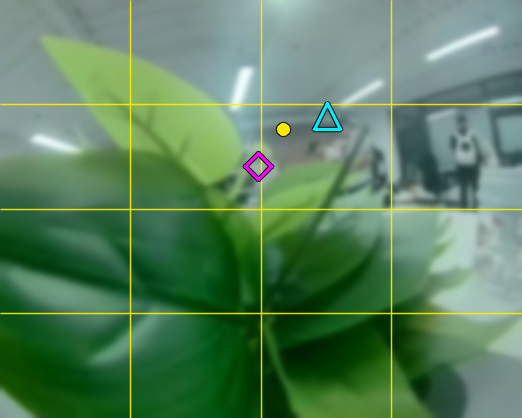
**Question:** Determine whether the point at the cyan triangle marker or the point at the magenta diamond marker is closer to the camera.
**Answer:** The point at the magenta diamond marker.

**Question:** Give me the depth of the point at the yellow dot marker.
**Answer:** Roughly 4.4 m.

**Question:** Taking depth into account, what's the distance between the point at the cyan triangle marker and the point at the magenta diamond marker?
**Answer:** Roughly 2.6 m.

